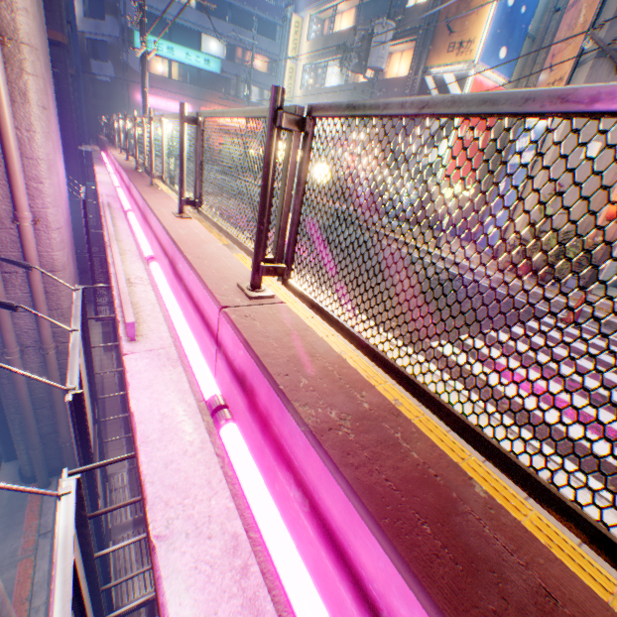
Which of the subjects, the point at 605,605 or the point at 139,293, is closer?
the point at 605,605

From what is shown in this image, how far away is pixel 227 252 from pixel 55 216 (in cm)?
474

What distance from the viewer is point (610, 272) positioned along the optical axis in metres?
9.78

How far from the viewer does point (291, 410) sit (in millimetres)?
1356

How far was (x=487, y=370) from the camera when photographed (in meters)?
4.42

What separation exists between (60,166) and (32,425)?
5388mm

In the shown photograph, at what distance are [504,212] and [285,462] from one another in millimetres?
12381

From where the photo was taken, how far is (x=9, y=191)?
5.29 metres

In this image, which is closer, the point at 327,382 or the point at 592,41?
the point at 327,382

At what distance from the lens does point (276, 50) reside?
1349 inches

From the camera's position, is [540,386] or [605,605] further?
[540,386]

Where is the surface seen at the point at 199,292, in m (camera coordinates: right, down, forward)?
(-0.84, -0.13, 2.46)

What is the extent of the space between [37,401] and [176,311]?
7.05 m

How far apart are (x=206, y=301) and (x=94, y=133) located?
129ft

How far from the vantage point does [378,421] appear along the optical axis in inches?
53.8

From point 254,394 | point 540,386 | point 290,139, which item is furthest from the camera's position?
point 540,386

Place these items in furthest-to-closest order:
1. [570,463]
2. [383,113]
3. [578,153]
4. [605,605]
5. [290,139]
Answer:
1. [578,153]
2. [570,463]
3. [290,139]
4. [383,113]
5. [605,605]

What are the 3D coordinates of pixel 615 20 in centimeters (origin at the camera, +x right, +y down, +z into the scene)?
(763, -715, 781)

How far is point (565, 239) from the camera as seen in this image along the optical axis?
8696 millimetres

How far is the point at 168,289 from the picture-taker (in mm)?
2682

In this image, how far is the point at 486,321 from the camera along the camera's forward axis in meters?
6.13

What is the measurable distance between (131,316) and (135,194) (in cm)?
403

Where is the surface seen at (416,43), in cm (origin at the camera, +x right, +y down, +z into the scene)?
(531, -1307, 1557)
